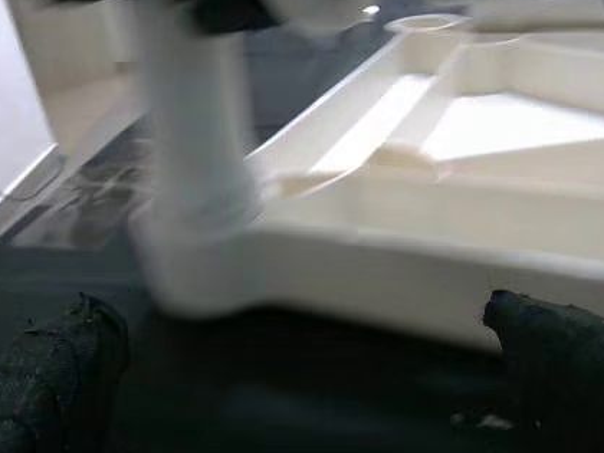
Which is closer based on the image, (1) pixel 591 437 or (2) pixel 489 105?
(1) pixel 591 437

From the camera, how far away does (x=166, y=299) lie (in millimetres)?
243

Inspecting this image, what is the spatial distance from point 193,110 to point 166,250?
5.8 cm

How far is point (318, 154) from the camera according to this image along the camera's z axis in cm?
33.9

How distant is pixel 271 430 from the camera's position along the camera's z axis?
0.19m

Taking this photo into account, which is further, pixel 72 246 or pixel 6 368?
pixel 72 246

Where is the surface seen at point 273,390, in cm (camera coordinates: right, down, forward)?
(-1.0, 5.8, 20.2)

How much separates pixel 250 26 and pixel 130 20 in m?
0.04

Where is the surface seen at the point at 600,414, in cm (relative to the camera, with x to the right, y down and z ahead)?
(3.8, 2.4, 7.4)

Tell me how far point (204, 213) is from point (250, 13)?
0.08 metres

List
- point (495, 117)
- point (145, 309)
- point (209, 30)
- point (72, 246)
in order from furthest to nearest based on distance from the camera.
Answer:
point (495, 117)
point (72, 246)
point (145, 309)
point (209, 30)

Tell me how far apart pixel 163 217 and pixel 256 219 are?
0.04 m

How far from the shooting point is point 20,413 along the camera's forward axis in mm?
63

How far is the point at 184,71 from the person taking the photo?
0.657ft

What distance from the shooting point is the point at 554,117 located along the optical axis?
393 millimetres

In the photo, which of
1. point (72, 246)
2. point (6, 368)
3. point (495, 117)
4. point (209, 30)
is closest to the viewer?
point (6, 368)

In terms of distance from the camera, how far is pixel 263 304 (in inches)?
9.22

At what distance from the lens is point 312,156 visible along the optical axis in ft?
1.10

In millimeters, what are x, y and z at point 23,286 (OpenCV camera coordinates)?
(-135, 29, 273)

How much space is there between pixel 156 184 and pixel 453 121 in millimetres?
242

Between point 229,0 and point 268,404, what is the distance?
5.11 inches

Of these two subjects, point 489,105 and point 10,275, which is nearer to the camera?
point 10,275

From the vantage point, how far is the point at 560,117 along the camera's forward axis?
391 mm
